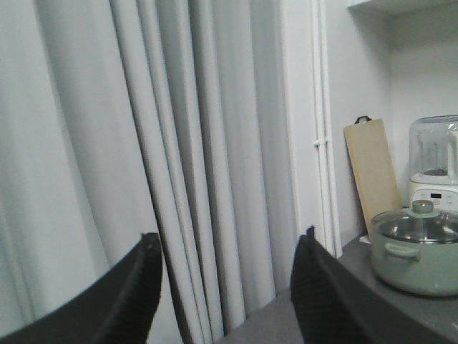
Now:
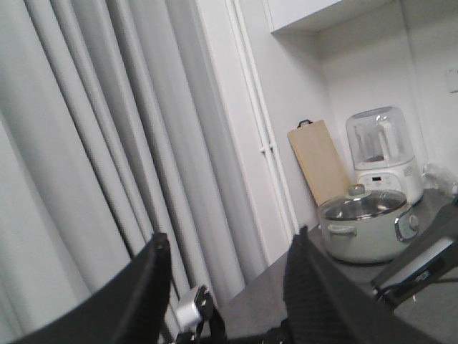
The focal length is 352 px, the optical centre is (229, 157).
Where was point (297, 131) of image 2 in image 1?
[354, 127]
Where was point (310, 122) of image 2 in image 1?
[369, 120]
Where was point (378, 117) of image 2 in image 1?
[451, 125]
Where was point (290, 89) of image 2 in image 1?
[354, 78]
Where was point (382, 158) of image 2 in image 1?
[445, 173]
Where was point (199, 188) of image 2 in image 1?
[243, 175]
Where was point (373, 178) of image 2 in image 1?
[431, 195]
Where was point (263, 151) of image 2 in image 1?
[317, 145]
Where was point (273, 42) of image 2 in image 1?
[348, 19]
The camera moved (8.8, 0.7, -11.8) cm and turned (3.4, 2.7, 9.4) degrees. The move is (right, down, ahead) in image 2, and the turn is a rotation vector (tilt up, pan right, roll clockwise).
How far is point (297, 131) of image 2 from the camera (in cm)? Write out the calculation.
In image 1: (354, 127)
Lens distortion: small
Corrected for the turn = (354, 127) rotated by (-3.4, -2.7, -9.4) degrees = (330, 130)
Shift in x = 330 − 297 = 33 px
Pixels from centre = 330 − 229 = 101 px
Depth = (focal length × move right − pixels from centre × move ahead) ÷ shift = (352 × 8.8 − 101 × (-11.8)) ÷ 33 = (3097.6 − (-1191.8)) ÷ 33 = 4289.4 ÷ 33 = 130.0 cm
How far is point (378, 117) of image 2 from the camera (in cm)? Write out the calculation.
In image 1: (451, 125)
Lens distortion: small
Corrected for the turn = (451, 125) rotated by (-3.4, -2.7, -9.4) degrees = (421, 113)
Shift in x = 421 − 378 = 43 px
Pixels from centre = 421 − 229 = 192 px
Depth = (focal length × move right − pixels from centre × move ahead) ÷ shift = (352 × 8.8 − 192 × (-11.8)) ÷ 43 = (3097.6 − (-2265.6)) ÷ 43 = 5363.2 ÷ 43 = 124.7 cm
